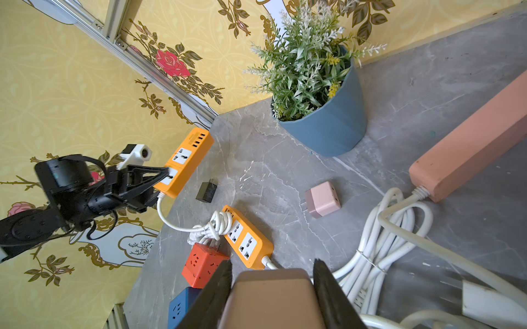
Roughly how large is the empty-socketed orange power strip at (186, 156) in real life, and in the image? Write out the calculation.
Physical size ≈ 14.7 cm
Edge pixels: (162, 192), (205, 130)
Apparent size = √((205 − 162)² + (192 − 130)²) = 75 px
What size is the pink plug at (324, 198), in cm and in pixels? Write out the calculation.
Physical size ≈ 4.8 cm
Edge pixels: (307, 206), (336, 193)
Apparent size = √((336 − 307)² + (206 − 193)²) = 32 px
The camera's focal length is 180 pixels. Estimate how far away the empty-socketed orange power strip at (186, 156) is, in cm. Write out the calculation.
Depth = focal length × physical size ÷ apparent size = 180 × 14.7 ÷ 75 = 35.3 cm
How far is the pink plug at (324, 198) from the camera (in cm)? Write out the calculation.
Depth = focal length × physical size ÷ apparent size = 180 × 4.8 ÷ 32 = 27.0 cm
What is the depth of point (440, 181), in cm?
18.8
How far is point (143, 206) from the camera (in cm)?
37.2
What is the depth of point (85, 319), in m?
0.563
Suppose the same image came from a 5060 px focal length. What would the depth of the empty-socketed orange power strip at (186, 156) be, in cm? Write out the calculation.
Depth = focal length × physical size ÷ apparent size = 5060 × 14.7 ÷ 75 = 991.8 cm
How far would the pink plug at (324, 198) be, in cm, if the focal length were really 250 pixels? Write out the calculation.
Depth = focal length × physical size ÷ apparent size = 250 × 4.8 ÷ 32 = 37.5 cm
